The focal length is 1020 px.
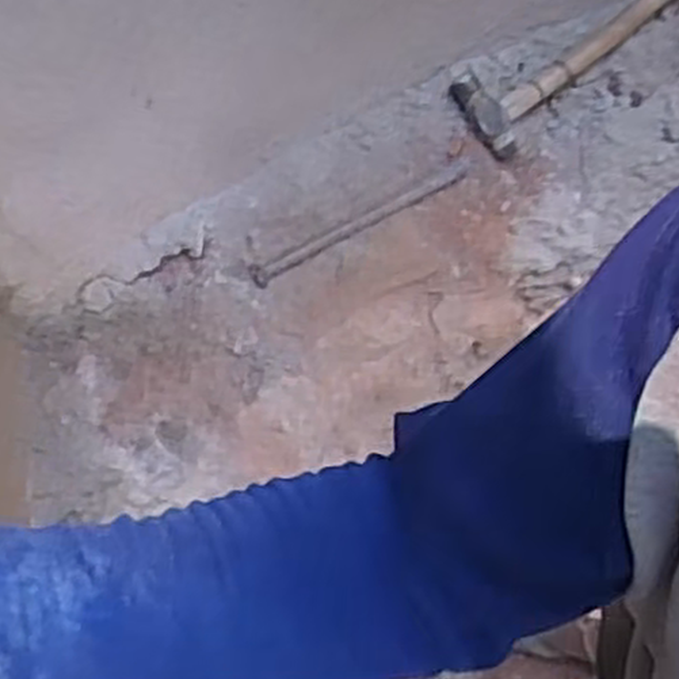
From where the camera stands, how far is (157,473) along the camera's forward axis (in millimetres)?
1028

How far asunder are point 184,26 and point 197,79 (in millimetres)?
69

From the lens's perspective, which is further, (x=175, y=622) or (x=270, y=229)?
(x=270, y=229)

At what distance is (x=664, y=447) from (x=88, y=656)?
20.0 centimetres

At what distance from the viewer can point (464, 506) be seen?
362 mm

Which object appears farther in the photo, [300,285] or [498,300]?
[498,300]

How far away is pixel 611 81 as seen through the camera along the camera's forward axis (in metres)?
1.072

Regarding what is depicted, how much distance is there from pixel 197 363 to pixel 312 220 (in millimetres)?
187

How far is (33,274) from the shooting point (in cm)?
93.7

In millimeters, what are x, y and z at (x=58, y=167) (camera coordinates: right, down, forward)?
(-239, -147, 860)

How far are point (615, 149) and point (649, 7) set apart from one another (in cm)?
15.5

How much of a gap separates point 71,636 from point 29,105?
0.537m

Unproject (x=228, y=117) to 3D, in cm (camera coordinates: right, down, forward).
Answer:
(-10.4, -20.8, 94.5)

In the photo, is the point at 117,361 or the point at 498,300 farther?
the point at 498,300

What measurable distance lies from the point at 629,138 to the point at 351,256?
0.324 meters

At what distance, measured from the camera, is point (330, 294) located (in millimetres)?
1034

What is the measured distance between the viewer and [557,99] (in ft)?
3.492

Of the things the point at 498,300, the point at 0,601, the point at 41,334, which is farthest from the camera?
the point at 498,300

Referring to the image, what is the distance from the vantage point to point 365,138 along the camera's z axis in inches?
40.90

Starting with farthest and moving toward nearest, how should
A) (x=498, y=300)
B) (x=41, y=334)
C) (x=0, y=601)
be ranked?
(x=498, y=300), (x=41, y=334), (x=0, y=601)

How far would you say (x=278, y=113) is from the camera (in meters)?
0.978

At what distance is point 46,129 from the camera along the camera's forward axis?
813 mm

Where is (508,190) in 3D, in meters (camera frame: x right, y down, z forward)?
(0.175, -0.155, 1.057)
